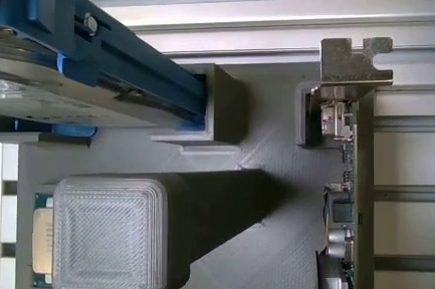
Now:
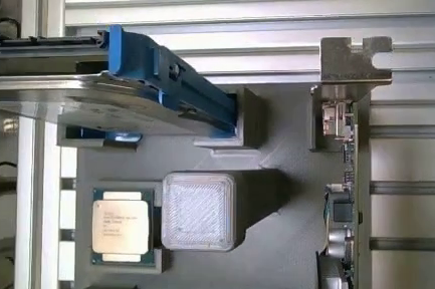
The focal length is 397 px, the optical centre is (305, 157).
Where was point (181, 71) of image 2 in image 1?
[101, 29]
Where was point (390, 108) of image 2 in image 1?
[400, 95]
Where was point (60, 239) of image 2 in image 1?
[1, 255]
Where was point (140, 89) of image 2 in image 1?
[28, 47]
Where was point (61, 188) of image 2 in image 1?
[3, 192]
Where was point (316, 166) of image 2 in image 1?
[309, 165]
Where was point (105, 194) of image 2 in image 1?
[49, 200]
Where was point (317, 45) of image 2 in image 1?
[312, 18]
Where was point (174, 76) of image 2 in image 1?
[86, 34]
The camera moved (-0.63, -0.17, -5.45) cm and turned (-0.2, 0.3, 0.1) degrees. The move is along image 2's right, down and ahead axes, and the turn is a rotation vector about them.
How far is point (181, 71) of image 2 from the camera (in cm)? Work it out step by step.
Same point in image 1: (101, 29)
Lens distortion: small
Without the rotation = (101, 29) rotated by (0.2, -0.3, -0.1) degrees = (98, 27)
Parallax in x = 98 − 181 = -83 px
Pixels from centre = 98 − 305 = -207 px
Depth = (focal length × move right − pixels from centre × move ahead) / parallax = (397 × (-0.63) − (-207) × (-5.45)) / (-83) = (-250.11 − 1128.15) / (-83) = -1378.26 / (-83) = 16.6 cm
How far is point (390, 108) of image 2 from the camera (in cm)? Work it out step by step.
Same point in image 1: (400, 95)
Lens distortion: small
Without the rotation = (400, 95) rotated by (0.2, -0.3, -0.1) degrees = (398, 93)
Parallax in y = 93 − 108 = -15 px
Pixels from centre = 93 − 157 = -64 px
Depth = (focal length × move down − pixels from centre × move ahead) / parallax = (397 × (-0.17) − (-64) × (-5.45)) / (-15) = (-67.49 − 348.8) / (-15) = -416.29 / (-15) = 27.8 cm
